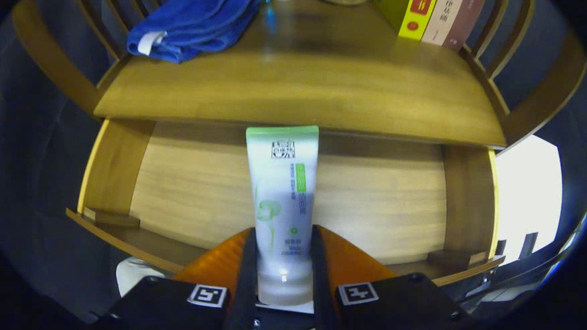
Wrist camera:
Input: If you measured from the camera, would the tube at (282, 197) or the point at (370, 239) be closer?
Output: The nearer to the camera, of the tube at (282, 197) and the point at (370, 239), is the tube at (282, 197).
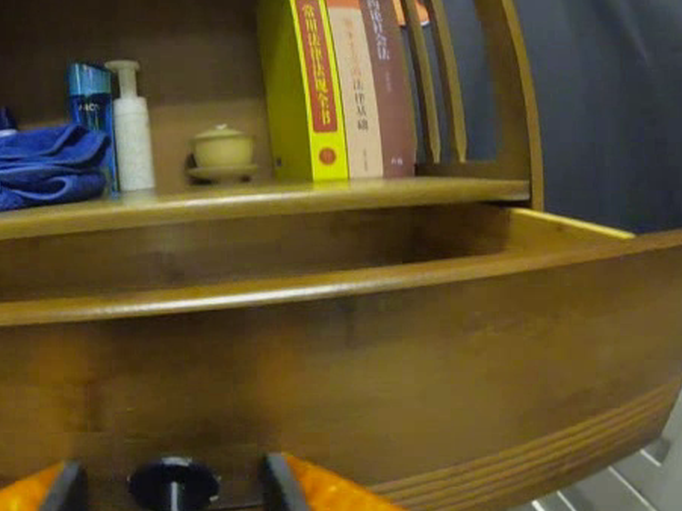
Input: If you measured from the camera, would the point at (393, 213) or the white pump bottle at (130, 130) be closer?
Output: The nearer to the camera, of the point at (393, 213) and the white pump bottle at (130, 130), is the point at (393, 213).
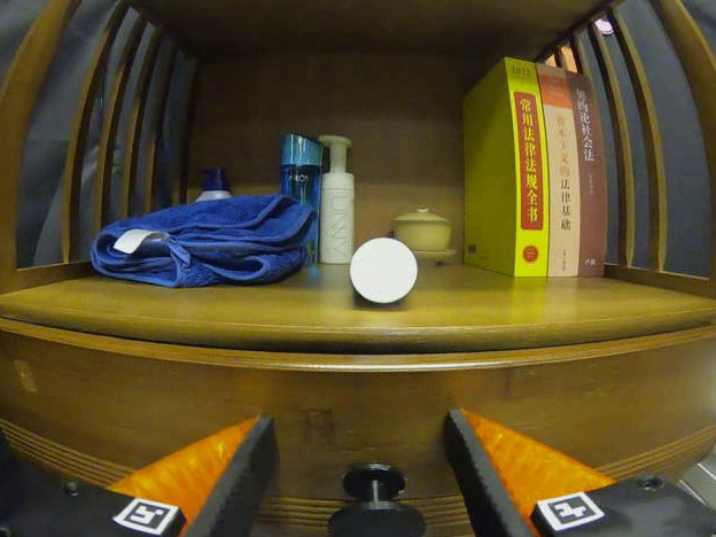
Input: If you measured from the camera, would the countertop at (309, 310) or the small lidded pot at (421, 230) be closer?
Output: The nearer to the camera, of the countertop at (309, 310) and the small lidded pot at (421, 230), is the countertop.
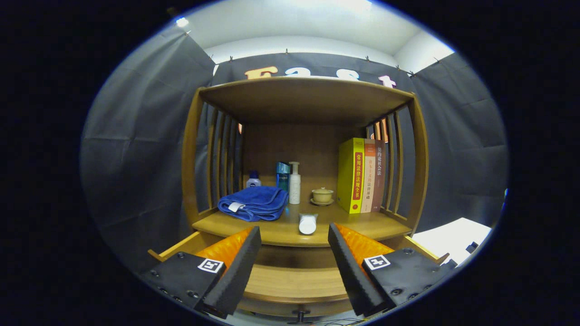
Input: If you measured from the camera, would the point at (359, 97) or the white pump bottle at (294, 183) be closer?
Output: The nearer to the camera, of the point at (359, 97) and the white pump bottle at (294, 183), is the point at (359, 97).
